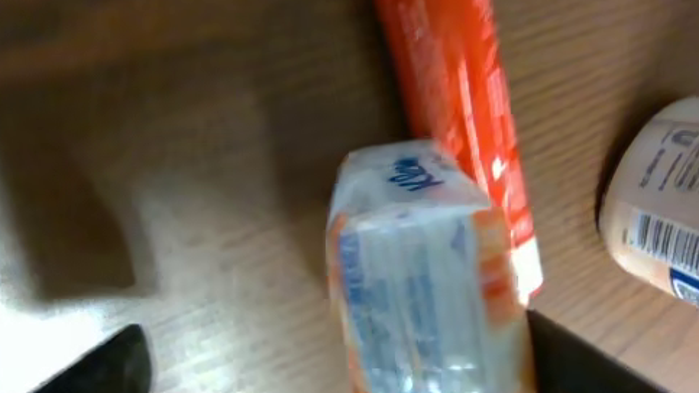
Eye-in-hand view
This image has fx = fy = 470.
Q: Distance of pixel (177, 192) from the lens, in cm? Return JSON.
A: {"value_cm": 10.1}
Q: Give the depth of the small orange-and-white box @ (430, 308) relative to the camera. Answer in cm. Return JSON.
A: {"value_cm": 7.3}
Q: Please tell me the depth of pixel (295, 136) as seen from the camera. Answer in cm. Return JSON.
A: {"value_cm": 10.9}
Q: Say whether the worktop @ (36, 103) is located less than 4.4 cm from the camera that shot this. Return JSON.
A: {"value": false}
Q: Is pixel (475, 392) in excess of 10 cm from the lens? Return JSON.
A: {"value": false}
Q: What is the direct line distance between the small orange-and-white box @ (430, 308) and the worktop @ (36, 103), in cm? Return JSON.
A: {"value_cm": 8.0}
